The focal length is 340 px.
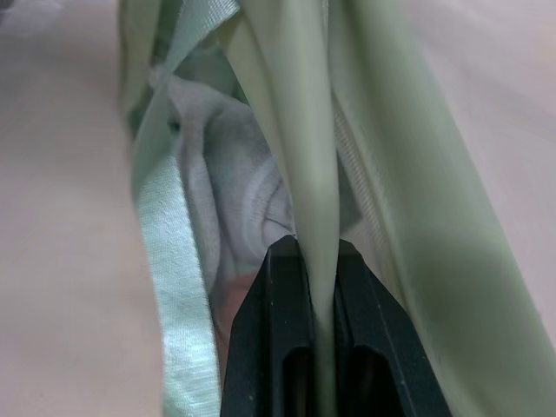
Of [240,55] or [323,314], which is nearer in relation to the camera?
[323,314]

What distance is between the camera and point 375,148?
0.096m

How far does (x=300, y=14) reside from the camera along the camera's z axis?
74 mm

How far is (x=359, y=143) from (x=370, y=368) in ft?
0.195

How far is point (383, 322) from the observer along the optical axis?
6.3 cm

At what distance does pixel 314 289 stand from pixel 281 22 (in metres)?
0.059

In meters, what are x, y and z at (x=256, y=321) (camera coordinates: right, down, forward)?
(-0.003, 0.021, 0.065)

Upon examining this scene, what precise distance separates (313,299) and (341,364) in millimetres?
13

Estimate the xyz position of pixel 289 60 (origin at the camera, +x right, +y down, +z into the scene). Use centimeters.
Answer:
(0.3, -3.3, 7.5)

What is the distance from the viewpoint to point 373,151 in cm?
9.6

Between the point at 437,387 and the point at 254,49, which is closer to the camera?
the point at 437,387

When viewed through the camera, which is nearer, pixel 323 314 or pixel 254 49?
pixel 323 314

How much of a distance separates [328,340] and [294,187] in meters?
0.033

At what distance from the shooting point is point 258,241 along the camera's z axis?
134mm

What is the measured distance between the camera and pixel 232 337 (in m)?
0.063

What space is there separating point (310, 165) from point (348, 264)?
0.023 m

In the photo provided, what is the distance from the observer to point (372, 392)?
6.1cm

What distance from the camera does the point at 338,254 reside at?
7.5 cm

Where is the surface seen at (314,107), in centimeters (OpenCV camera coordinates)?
(0.9, -2.2, 7.4)

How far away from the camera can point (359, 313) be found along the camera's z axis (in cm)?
6.4
